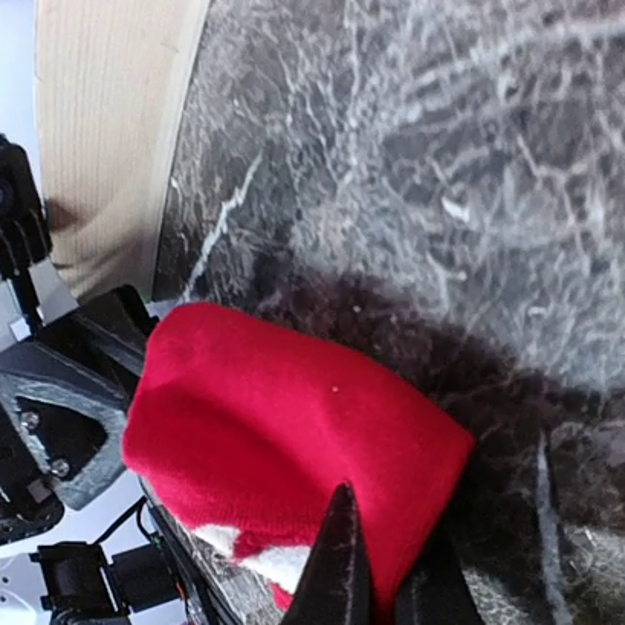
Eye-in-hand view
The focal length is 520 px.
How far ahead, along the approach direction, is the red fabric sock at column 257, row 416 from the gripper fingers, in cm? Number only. 1.7
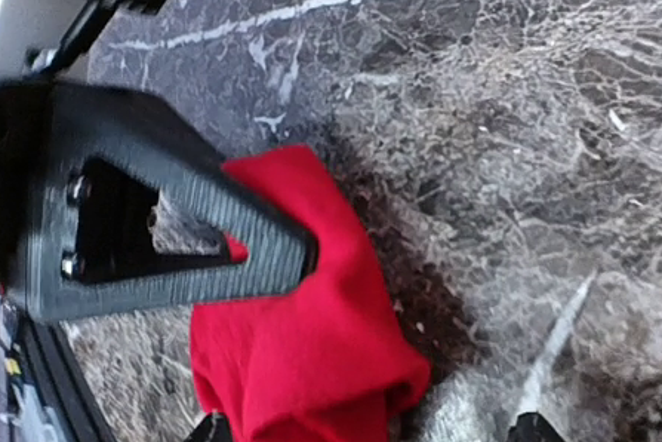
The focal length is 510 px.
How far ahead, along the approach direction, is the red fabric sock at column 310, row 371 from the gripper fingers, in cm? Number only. 2.5
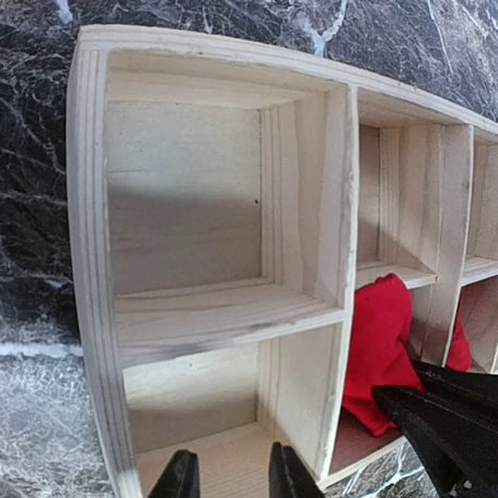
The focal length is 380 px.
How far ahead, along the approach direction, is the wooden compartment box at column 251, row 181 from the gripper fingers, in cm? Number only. 9.1
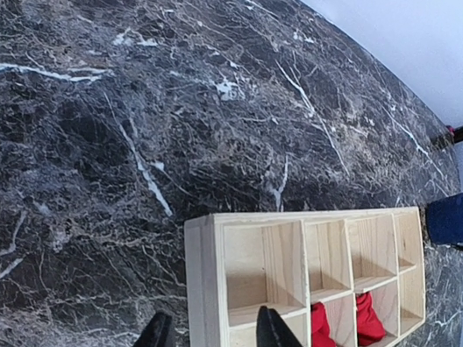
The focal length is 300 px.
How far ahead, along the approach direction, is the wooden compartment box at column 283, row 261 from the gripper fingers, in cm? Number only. 12.5
